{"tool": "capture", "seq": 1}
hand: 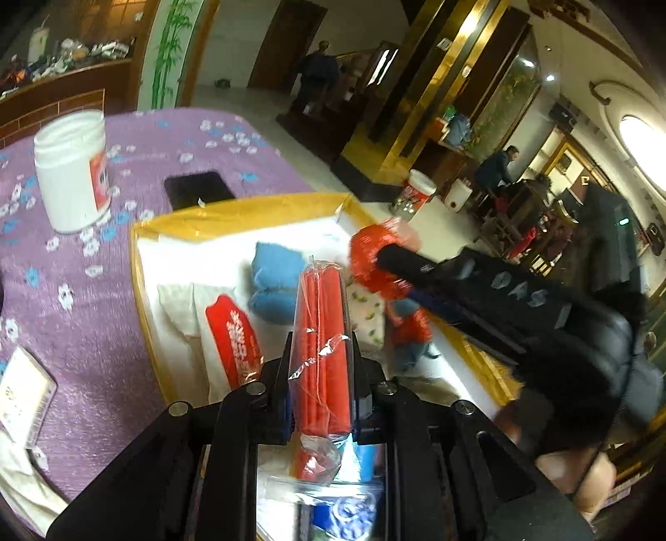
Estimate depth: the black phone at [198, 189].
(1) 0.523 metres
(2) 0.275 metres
(2)
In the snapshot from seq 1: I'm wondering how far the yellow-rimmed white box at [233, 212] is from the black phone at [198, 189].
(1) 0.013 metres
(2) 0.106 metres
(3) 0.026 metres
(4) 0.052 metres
(2)
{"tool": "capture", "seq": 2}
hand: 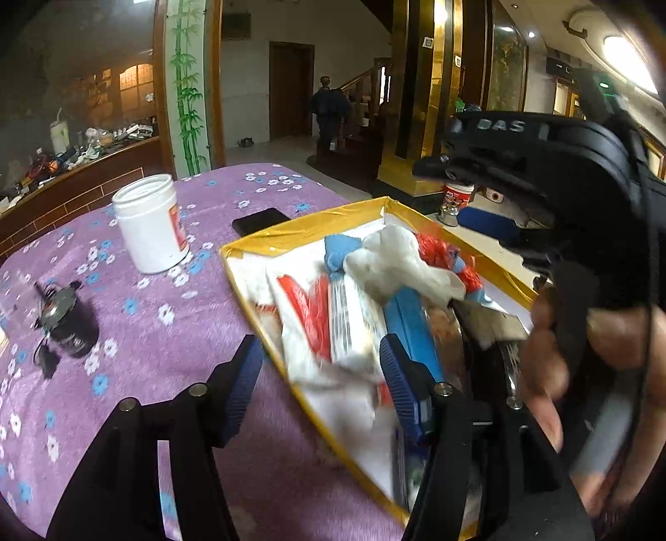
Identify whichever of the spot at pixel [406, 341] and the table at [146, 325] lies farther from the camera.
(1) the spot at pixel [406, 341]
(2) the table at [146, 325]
(2)
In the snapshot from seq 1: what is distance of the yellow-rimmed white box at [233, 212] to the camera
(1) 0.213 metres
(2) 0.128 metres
(1)
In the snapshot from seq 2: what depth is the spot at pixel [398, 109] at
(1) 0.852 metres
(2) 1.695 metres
(2)
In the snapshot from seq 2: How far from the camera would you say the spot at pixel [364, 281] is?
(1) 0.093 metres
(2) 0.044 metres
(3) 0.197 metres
(3)
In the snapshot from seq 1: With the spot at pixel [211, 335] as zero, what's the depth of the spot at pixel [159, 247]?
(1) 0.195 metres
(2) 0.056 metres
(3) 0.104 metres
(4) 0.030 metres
(2)
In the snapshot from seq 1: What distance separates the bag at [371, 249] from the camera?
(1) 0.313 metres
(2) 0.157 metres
(2)
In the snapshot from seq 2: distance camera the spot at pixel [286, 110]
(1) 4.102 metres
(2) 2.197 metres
(1)
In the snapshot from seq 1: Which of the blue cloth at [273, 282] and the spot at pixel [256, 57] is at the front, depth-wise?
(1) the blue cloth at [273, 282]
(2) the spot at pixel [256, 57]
(1)
